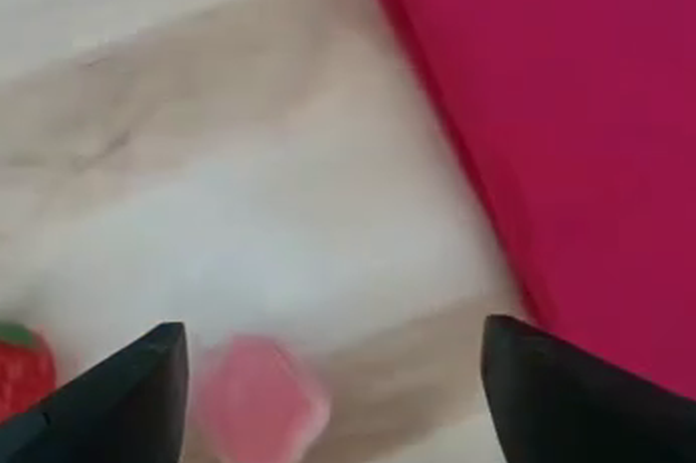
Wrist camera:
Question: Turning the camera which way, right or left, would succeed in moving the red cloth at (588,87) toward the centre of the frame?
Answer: right

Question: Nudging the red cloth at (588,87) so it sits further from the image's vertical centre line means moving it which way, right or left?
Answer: right

